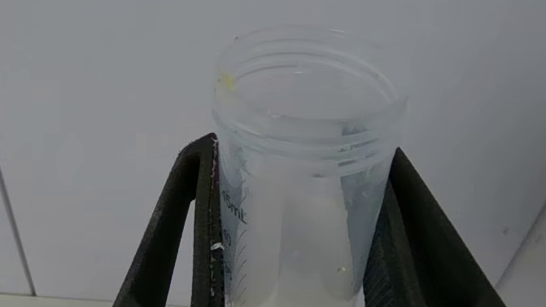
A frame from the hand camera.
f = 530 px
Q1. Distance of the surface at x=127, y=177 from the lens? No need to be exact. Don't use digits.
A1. three hundred seventy millimetres

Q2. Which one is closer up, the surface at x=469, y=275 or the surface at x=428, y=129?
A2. the surface at x=469, y=275

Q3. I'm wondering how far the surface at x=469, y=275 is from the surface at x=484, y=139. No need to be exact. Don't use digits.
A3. two hundred ninety-six millimetres

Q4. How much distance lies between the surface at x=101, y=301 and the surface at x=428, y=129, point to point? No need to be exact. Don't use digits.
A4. three hundred twelve millimetres

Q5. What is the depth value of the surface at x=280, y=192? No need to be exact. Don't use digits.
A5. ninety-three millimetres

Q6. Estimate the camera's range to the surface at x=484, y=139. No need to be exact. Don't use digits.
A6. three hundred sixty millimetres

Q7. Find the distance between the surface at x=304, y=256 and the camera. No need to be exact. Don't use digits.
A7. ninety-nine millimetres

